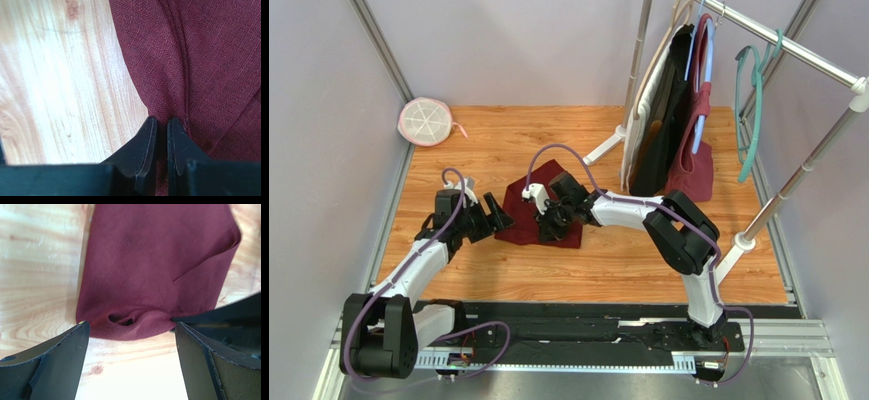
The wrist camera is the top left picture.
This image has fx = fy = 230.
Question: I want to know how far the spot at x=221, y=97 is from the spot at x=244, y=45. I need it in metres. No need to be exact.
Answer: 0.03

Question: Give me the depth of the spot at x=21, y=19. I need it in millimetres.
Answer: 212

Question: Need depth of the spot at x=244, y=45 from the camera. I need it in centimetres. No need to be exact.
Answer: 13

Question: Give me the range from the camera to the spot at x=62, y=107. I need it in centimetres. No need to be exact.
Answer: 20

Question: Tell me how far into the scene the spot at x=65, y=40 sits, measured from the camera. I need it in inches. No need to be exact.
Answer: 8

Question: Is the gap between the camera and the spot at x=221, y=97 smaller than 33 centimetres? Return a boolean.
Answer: true

